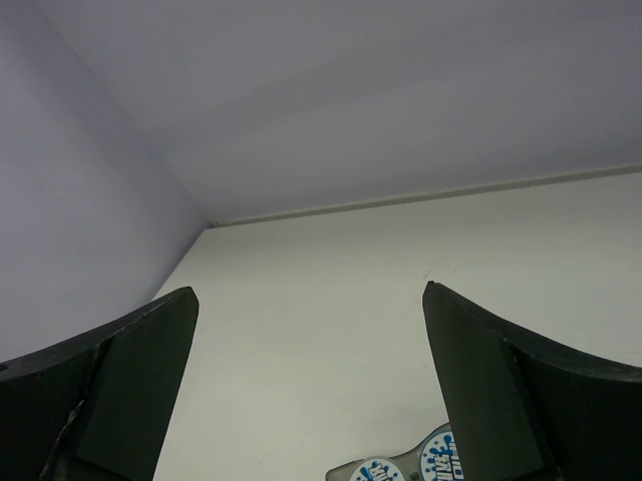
Query: camera to point column 130, row 233 longer than camera to point column 486, row 19?
Result: Yes
Query: camera to point column 443, row 362 longer than camera to point column 548, row 363?
Result: Yes
Query: camera to point column 84, row 244 longer than camera to point column 92, row 451?
Result: Yes
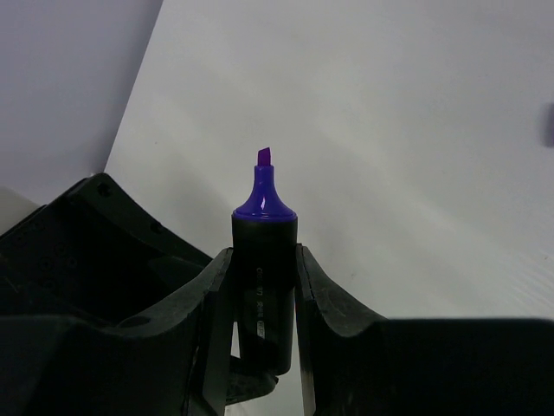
Query: camera to point column 47, row 194 longer than camera to point column 216, row 126?
Result: Yes
Query: camera to point column 541, row 144 longer than camera to point column 312, row 289?
Result: Yes
Query: camera to point column 171, row 403 longer than camera to point column 440, row 200?
Result: No
